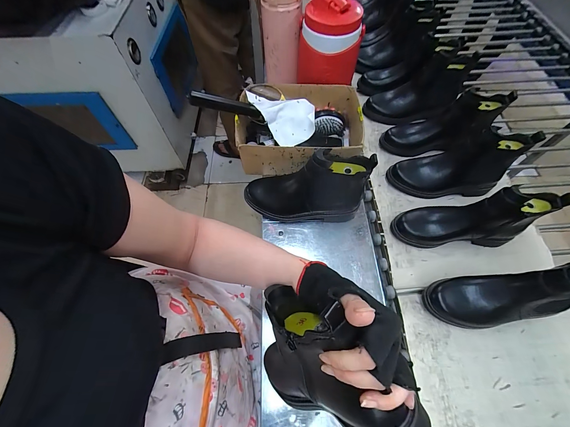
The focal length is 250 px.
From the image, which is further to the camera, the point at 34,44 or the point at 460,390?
the point at 34,44

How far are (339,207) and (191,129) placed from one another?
1.204m

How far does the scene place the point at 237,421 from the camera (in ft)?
1.140

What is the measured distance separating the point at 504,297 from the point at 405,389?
358mm

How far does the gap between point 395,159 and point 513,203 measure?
0.941 ft

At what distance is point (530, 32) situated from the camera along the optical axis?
936mm

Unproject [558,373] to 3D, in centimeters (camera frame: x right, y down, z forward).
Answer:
(47.0, 27.5, 43.6)

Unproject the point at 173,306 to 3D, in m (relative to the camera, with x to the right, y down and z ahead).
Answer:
(-0.149, 0.125, 0.338)

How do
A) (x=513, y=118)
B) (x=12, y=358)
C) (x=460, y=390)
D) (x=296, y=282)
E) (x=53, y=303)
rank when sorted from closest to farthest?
(x=12, y=358), (x=53, y=303), (x=296, y=282), (x=460, y=390), (x=513, y=118)

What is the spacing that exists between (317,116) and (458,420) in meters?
0.620

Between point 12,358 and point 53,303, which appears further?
point 53,303

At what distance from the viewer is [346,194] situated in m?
0.484

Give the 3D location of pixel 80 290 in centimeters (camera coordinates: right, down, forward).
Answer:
(-14.9, 5.6, 18.4)

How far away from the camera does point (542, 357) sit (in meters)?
0.448

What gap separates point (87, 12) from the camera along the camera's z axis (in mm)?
888

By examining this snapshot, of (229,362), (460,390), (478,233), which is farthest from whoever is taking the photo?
(478,233)

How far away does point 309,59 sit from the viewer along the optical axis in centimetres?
60.4

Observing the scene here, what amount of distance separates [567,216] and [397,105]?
46.6 cm

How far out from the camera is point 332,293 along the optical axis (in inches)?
8.10

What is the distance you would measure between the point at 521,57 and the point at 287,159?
3.071 feet

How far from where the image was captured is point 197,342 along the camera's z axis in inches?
12.79

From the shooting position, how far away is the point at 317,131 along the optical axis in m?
0.609
